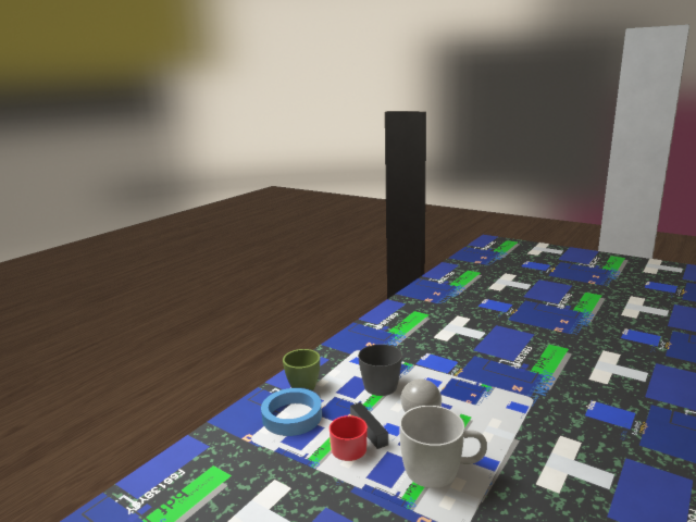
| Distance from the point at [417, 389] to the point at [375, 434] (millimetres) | 98 mm |
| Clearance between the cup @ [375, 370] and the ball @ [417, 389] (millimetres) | 42 mm |
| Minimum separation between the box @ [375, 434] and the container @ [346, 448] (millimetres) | 9 mm |
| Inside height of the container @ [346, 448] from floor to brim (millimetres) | 37 mm |
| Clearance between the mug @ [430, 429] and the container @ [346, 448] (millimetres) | 56 mm |
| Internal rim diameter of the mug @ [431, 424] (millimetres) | 84 mm |
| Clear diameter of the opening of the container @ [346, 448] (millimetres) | 53 mm |
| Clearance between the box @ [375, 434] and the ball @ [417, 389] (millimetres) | 50 mm |
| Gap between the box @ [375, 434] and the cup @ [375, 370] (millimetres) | 54 mm |
